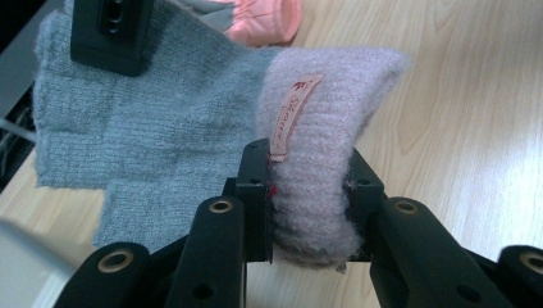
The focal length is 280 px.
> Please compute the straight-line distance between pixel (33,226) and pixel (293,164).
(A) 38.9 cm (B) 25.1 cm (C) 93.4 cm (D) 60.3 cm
(A)
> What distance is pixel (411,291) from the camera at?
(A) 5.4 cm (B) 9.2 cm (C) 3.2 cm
(A)
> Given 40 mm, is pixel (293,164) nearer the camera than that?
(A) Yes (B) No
(B)
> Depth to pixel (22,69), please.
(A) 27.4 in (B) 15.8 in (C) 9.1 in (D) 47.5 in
(D)
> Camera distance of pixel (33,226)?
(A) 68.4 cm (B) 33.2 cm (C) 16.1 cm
(B)
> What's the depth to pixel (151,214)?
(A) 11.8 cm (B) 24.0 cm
(A)
